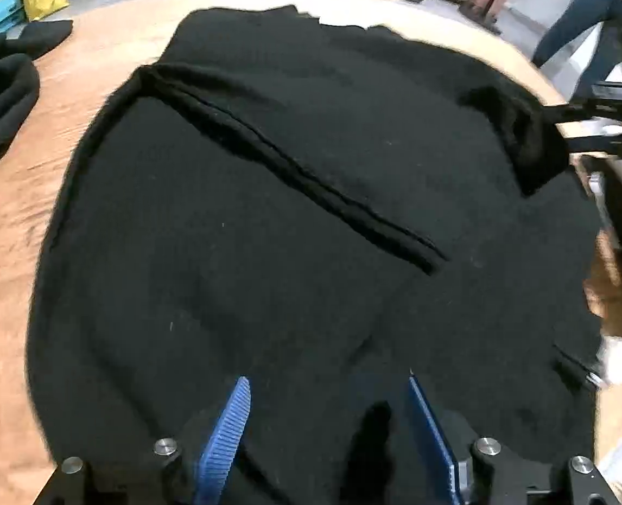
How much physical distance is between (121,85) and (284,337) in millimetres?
267

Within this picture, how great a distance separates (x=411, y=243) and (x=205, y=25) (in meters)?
0.340

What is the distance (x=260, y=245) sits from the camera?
207mm

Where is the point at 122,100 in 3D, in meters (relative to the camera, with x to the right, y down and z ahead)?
(-0.167, -0.141, 0.241)

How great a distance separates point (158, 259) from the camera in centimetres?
18.8

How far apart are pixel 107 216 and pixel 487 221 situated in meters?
0.287

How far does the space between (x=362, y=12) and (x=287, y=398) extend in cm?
54.1

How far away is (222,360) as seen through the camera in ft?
0.567

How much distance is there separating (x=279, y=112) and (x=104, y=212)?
6.10 inches

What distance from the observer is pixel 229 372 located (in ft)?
0.559

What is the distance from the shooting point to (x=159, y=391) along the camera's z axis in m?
0.154

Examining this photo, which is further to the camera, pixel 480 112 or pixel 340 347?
pixel 480 112

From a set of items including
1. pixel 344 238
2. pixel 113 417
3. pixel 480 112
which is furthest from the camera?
pixel 480 112

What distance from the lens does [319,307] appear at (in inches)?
7.70

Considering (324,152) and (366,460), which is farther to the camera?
(324,152)

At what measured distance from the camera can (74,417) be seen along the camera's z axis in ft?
0.442

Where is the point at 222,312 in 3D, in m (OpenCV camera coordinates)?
(-0.050, 0.033, 0.183)

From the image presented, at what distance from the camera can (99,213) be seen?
19.9 cm

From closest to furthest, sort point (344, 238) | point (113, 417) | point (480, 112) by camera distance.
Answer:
point (113, 417)
point (344, 238)
point (480, 112)

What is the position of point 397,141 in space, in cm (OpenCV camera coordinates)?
(7.3, -9.8, 27.2)

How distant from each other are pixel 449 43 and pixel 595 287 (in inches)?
17.78

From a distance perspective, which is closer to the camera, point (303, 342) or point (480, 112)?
point (303, 342)

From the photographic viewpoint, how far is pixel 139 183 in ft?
0.703
